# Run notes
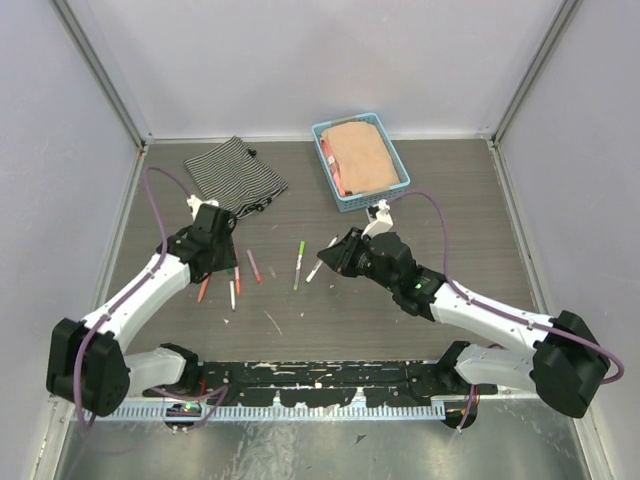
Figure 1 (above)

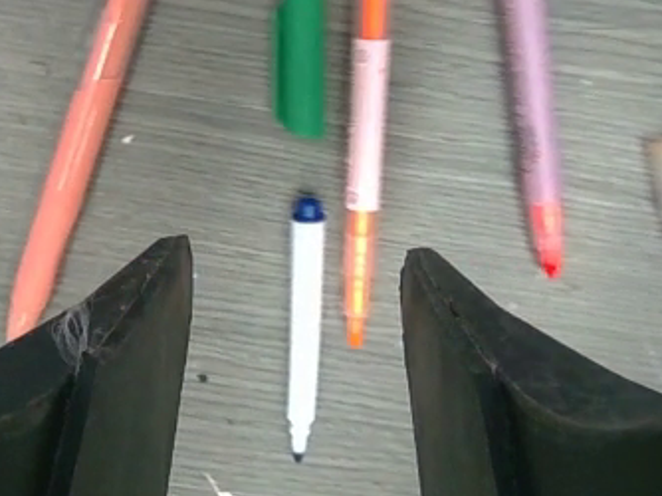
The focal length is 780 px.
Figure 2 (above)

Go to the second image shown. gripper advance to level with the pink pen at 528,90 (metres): 0.068
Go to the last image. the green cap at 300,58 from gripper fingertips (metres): 0.074
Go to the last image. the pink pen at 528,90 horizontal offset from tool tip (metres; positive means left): -0.064
